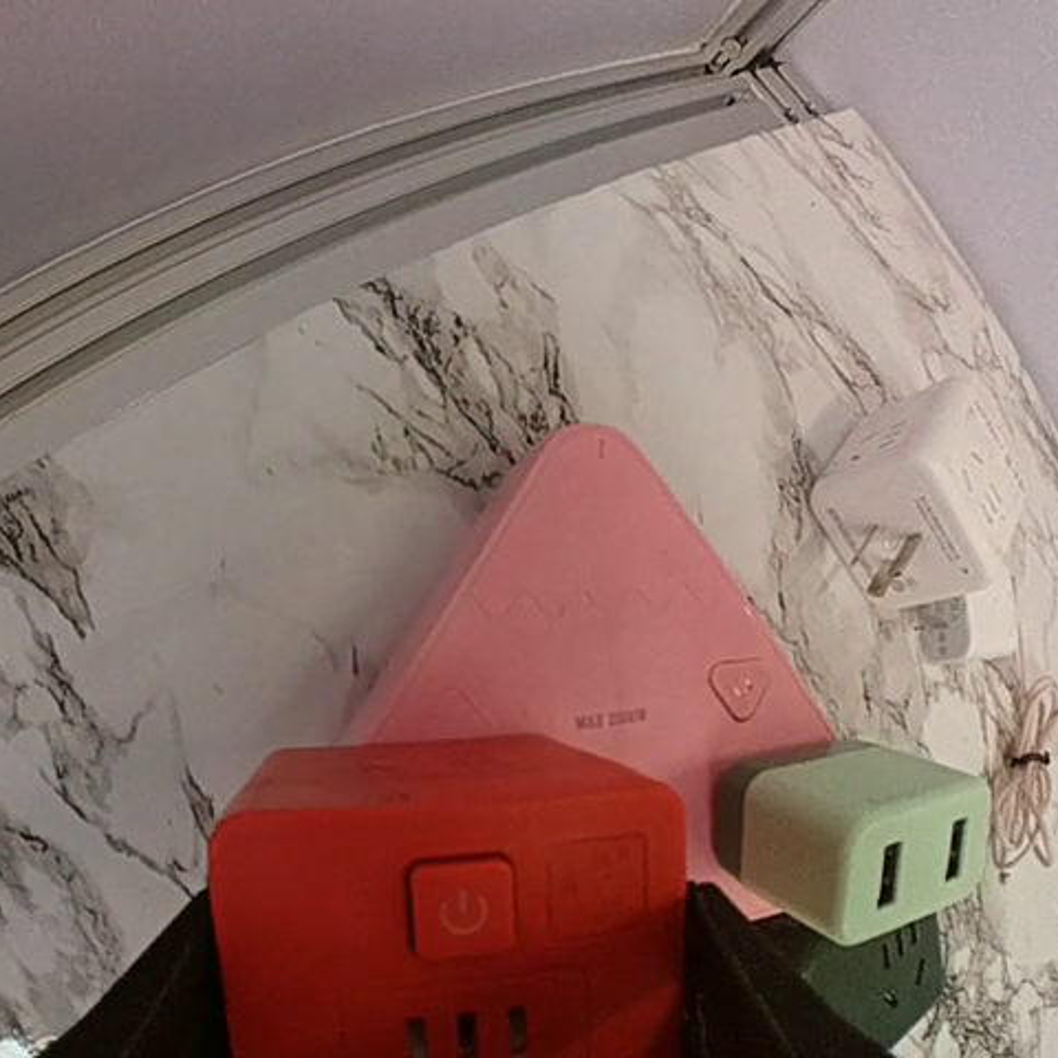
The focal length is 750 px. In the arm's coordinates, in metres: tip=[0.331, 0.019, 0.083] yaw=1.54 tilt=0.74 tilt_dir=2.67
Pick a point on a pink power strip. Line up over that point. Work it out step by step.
Pink power strip: pixel (587, 622)
Spot straight below the gripper: (460, 931)
Offset right in the image ≈ 0.040 m
Offset up in the image ≈ 0.048 m
Image right, in the arm's axes = (cos(yaw), sin(yaw)) = (cos(1.54), sin(1.54)) = (0.031, 1.000)
Image up, in the arm's axes = (-sin(yaw), cos(yaw)) = (-1.000, 0.031)
Move = offset right * image right + offset up * image up = 0.040 * (0.031, 1.000) + 0.048 * (-1.000, 0.031) = (-0.047, 0.041) m
Goal = tip + move = (0.331, 0.019) + (-0.047, 0.041) = (0.284, 0.060) m
Length of the move = sqrt((-0.047)^2 + 0.041^2) = 0.062 m
Already lined up (within 0.02 m)? 0.062 >= 0.02, so no
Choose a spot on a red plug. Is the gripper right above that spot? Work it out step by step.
Red plug: pixel (470, 898)
Spot straight below the gripper: (460, 931)
Offset right in the image ≈ -0.006 m
Offset up in the image ≈ 0.010 m
Image right, in the arm's axes = (cos(yaw), sin(yaw)) = (cos(1.54), sin(1.54)) = (0.031, 1.000)
Image up, in the arm's axes = (-sin(yaw), cos(yaw)) = (-1.000, 0.031)
Move = offset right * image right + offset up * image up = -0.006 * (0.031, 1.000) + 0.010 * (-1.000, 0.031) = (-0.010, -0.006) m
Goal = tip + move = (0.331, 0.019) + (-0.010, -0.006) = (0.321, 0.013) m
Length of the move = sqrt((-0.010)^2 + (-0.006)^2) = 0.012 m
Lined up (within 0.02 m)? 0.012 < 0.02, so yes
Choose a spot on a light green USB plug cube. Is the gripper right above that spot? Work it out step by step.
Light green USB plug cube: pixel (862, 836)
Spot straight below the gripper: (460, 931)
Offset right in the image ≈ 0.067 m
Offset up in the image ≈ 0.006 m
Image right, in the arm's axes = (cos(yaw), sin(yaw)) = (cos(1.54), sin(1.54)) = (0.031, 1.000)
Image up, in the arm's axes = (-sin(yaw), cos(yaw)) = (-1.000, 0.031)
Move = offset right * image right + offset up * image up = 0.067 * (0.031, 1.000) + 0.006 * (-1.000, 0.031) = (-0.004, 0.067) m
Goal = tip + move = (0.331, 0.019) + (-0.004, 0.067) = (0.327, 0.086) m
Length of the move = sqrt((-0.004)^2 + 0.067^2) = 0.067 m
Lined up (within 0.02 m)? 0.067 >= 0.02, so no
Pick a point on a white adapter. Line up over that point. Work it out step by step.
White adapter: pixel (920, 494)
Spot straight below the gripper: (460, 931)
Offset right in the image ≈ 0.169 m
Offset up in the image ≈ 0.089 m
Image right, in the arm's axes = (cos(yaw), sin(yaw)) = (cos(1.54), sin(1.54)) = (0.031, 1.000)
Image up, in the arm's axes = (-sin(yaw), cos(yaw)) = (-1.000, 0.031)
Move = offset right * image right + offset up * image up = 0.169 * (0.031, 1.000) + 0.089 * (-1.000, 0.031) = (-0.084, 0.172) m
Goal = tip + move = (0.331, 0.019) + (-0.084, 0.172) = (0.247, 0.191) m
Length of the move = sqrt((-0.084)^2 + 0.172^2) = 0.191 m
Already lined up (within 0.02 m)? 0.191 >= 0.02, so no
